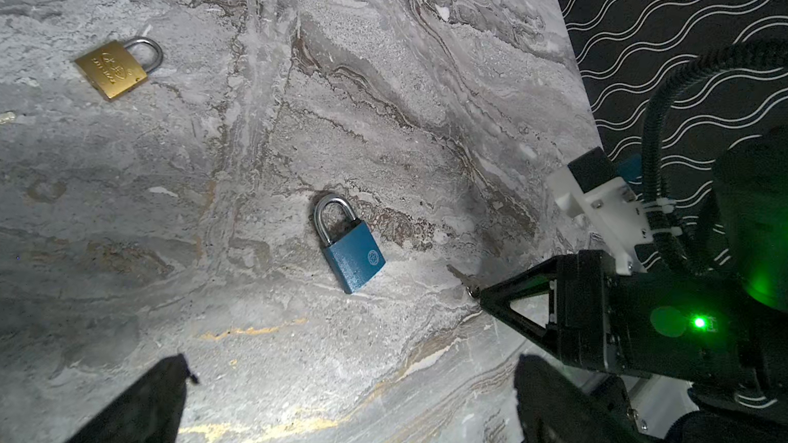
[request] Say someone nudges the brass padlock at pixel (114, 68) straight toward the middle of the picture. Would it slide right or left?
[reply] Right.
[request] If you rotated the image a full 360 degrees, which side of the brass padlock at pixel (114, 68) would the blue padlock at pixel (351, 257) be on, right or left?
[reply] Right.
